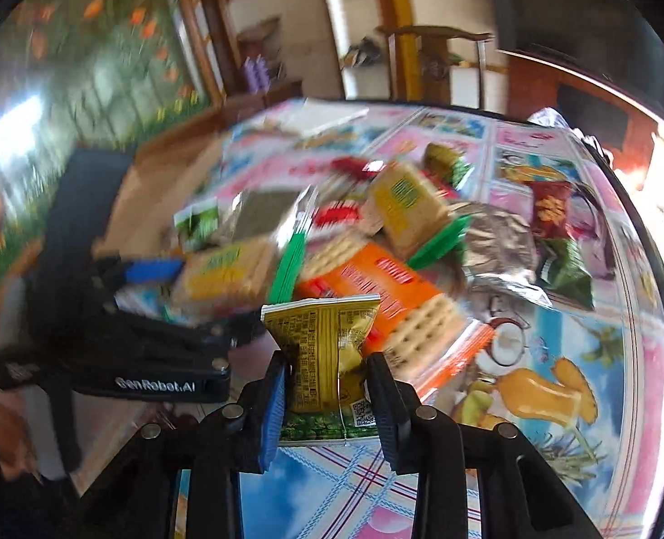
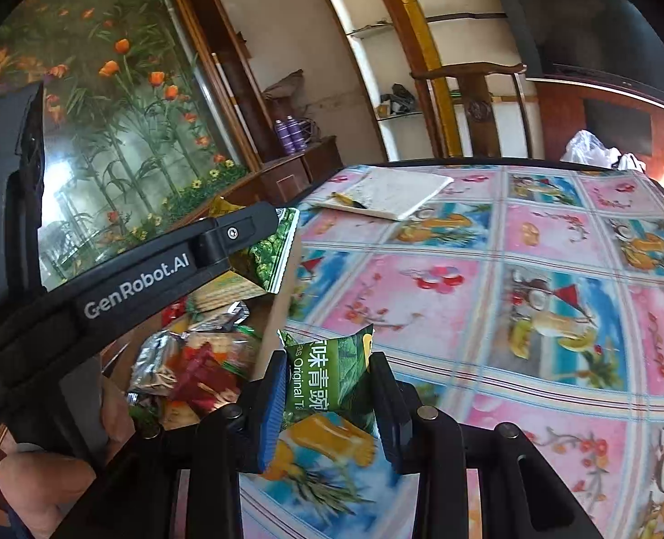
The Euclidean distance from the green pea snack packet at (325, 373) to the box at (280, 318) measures 6.4 in.
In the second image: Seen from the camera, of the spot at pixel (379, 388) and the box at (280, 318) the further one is the box at (280, 318).
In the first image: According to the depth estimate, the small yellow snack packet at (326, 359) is 4.2 in from the camera.
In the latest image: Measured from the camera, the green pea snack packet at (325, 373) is 4.1 in away.
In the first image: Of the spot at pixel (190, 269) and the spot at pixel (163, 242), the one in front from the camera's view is the spot at pixel (190, 269).
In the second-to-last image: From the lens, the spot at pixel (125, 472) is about 1.7 in away.
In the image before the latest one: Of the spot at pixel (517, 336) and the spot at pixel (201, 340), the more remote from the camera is the spot at pixel (517, 336).
